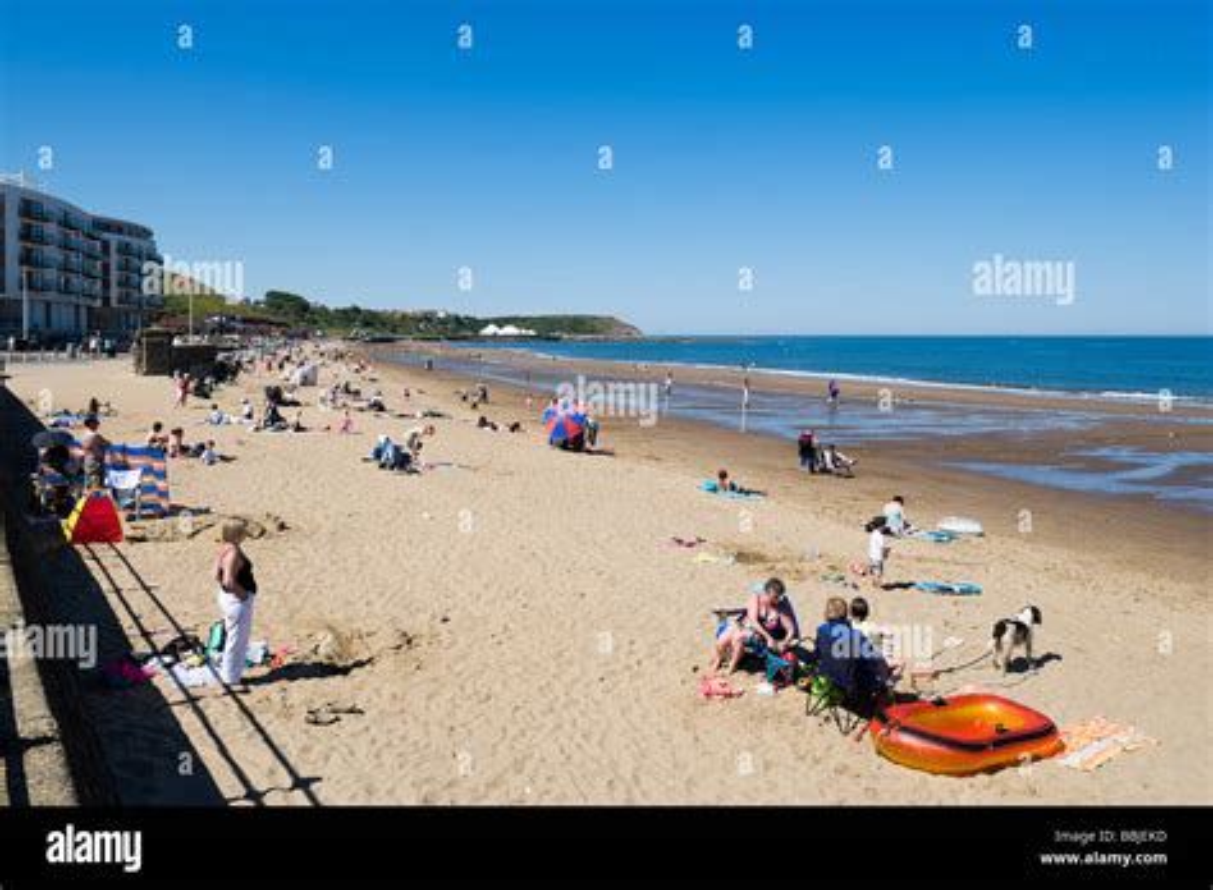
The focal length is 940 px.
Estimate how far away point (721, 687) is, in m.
8.633
